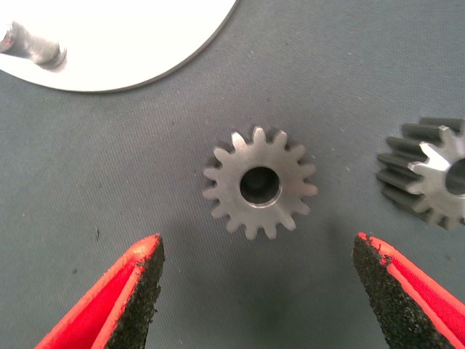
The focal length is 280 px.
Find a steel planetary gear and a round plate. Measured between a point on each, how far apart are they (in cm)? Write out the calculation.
Steel planetary gear: pixel (269, 166), depth ≈ 10.2 cm
Round plate: pixel (123, 46), depth ≈ 10.7 cm
Gap in the image plane ≈ 7.2 cm
Depth gap = 10.7 − 10.2 = 0.5 cm
Straight-line distance = √(gap in the image plane² + depth gap²) = √(7.2² + 0.5²) = 7.2 cm
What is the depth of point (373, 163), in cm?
12.5
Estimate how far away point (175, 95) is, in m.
0.117
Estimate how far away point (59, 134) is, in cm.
12.0
